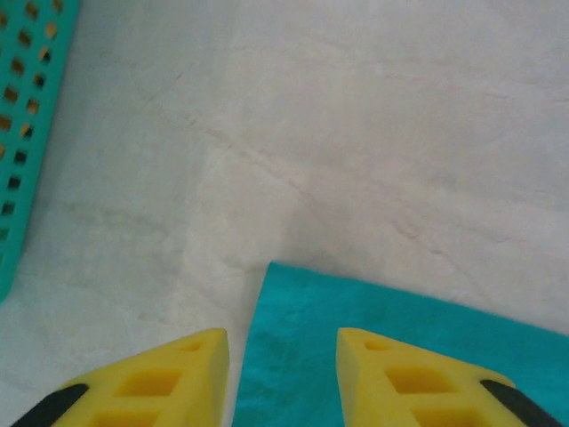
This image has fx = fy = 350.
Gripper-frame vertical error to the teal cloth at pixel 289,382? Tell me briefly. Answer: Just 5.3 cm down.
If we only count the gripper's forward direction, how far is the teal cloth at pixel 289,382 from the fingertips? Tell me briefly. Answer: 3.0 cm more.
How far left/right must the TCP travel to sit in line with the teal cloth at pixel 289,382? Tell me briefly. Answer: 0.3 cm to the right, more or less.
